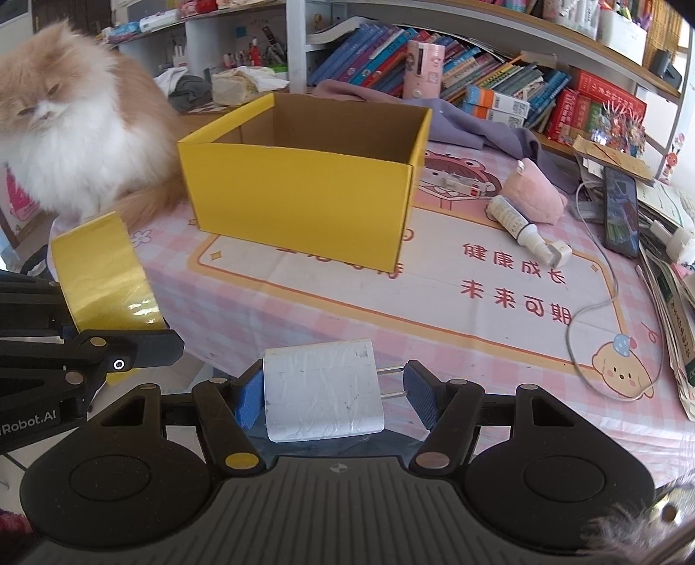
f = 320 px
If I'm looking through this camera, how far away is the surface at column 556, row 261?
Approximately 322 millimeters

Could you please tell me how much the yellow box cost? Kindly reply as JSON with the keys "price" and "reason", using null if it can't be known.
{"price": null, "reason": "I can't tell what the yellow box cost from the photo."}

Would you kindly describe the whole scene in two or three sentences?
A black gripper is in front of a table covered with a pink and white checked cloth that has cartoon pictures and Chinese writing on it. An open yellow box stands on the table, with a fluffy cream and white cat to its left and a phone, a white bottle and some papers to the right. Behind the table are shelves filled with books and assorted small items.

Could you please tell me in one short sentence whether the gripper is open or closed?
The gripper is partly open, with its jaws on either side of a white, block-shaped object.

